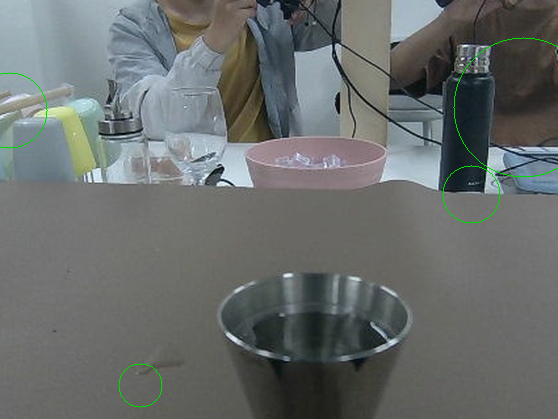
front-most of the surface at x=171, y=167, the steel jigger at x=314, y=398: The steel jigger at x=314, y=398
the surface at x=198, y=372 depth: 12.9 inches
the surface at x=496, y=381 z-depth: 12.3 inches
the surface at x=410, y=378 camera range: 12.5 inches
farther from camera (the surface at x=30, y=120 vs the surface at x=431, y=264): The surface at x=30, y=120
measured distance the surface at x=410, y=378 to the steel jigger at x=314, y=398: 7.9 inches
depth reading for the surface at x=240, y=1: 43.9 inches
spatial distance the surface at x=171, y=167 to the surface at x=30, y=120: 7.0 inches
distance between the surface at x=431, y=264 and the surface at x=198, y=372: 8.2 inches
